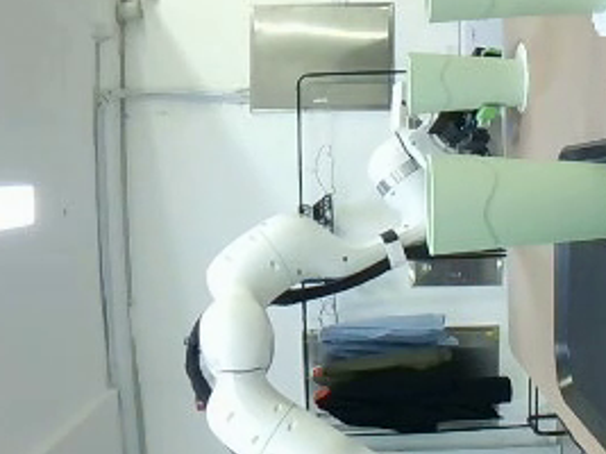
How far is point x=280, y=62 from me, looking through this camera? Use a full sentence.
Looking through the camera, point x=280, y=62 is about 438 cm away.
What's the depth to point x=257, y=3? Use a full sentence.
From the lens, point x=257, y=3 is about 439 cm away.
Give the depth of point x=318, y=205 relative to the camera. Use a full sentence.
The distance between the lens and point x=318, y=205 is 436 cm.
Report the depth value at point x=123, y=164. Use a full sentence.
In camera coordinates, point x=123, y=164 has a depth of 453 cm.
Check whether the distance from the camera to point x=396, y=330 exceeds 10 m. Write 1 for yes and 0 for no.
0
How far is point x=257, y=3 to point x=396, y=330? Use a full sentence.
Going straight from point x=257, y=3 to point x=396, y=330 covers 192 cm.
